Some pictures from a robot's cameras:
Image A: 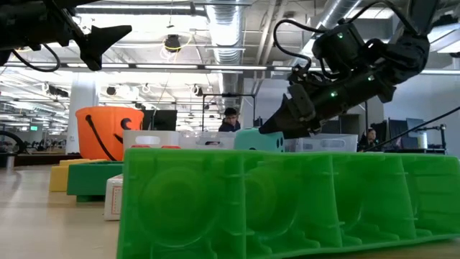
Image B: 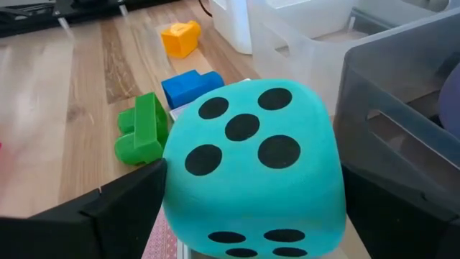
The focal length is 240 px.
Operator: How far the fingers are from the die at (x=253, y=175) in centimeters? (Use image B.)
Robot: around 1.3 centimetres
